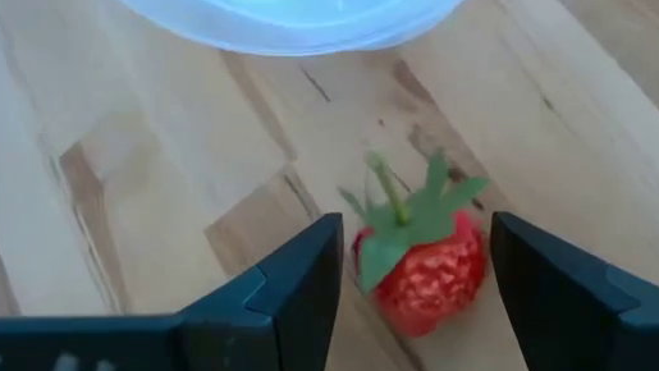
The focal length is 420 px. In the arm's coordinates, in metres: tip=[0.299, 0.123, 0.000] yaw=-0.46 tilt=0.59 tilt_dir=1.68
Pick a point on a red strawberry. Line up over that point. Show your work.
Red strawberry: at (424, 270)
Where the gripper would land: (424, 229)
Gap right in the picture ≈ 0.001 m
Gap up in the picture ≈ -0.009 m
Picture right, in the arm's axes = (cos(yaw), sin(yaw)) = (cos(-0.46), sin(-0.46)) = (0.896, -0.444)
Picture up, in the arm's axes = (-sin(yaw), cos(yaw)) = (0.444, 0.896)
Move = gap right · picture right + gap up · picture up = 0.001 · (0.896, -0.444) + (-0.009) · (0.444, 0.896) = (-0.003, -0.009) m
New position = tip + move = (0.299, 0.123) + (-0.003, -0.009) = (0.296, 0.114) m
Length of the move = √((-0.003)² + (-0.009)²) = 0.009 m
Lined up already (within 0.02 m)? 0.009 < 0.02, so yes
